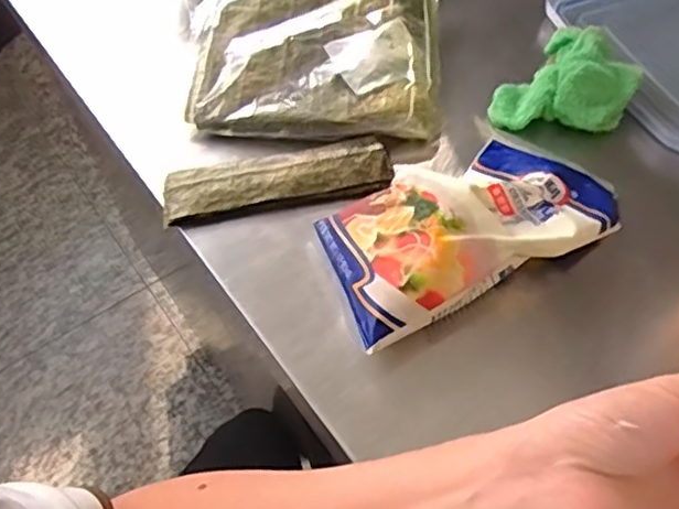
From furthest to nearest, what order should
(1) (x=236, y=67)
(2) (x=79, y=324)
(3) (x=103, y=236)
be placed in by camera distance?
(3) (x=103, y=236), (2) (x=79, y=324), (1) (x=236, y=67)

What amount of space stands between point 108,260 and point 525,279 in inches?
52.60

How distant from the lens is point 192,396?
138.7cm

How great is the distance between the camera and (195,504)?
32.2cm

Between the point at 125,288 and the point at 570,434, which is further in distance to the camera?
the point at 125,288

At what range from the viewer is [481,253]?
481mm

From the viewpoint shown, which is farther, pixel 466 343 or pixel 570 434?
pixel 466 343

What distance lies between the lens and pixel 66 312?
156.7 cm

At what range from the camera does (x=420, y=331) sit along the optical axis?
1.635 ft

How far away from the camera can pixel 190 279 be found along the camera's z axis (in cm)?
153.8

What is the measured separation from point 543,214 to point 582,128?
0.394 feet

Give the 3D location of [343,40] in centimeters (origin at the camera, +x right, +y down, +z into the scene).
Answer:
(0.4, -20.5, 64.4)

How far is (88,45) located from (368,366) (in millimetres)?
1060

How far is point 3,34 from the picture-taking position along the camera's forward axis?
2463 millimetres

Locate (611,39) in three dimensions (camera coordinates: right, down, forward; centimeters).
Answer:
(25.5, -20.2, 63.5)

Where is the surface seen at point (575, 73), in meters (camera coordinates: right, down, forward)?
(0.205, -0.157, 0.588)

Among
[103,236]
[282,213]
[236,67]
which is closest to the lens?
[282,213]

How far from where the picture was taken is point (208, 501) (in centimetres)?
32.3

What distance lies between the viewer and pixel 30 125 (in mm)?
2077

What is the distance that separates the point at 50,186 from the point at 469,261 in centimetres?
165.1

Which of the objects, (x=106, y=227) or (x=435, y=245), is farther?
(x=106, y=227)

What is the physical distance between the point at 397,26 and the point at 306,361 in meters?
0.358

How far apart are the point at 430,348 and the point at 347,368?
63 mm
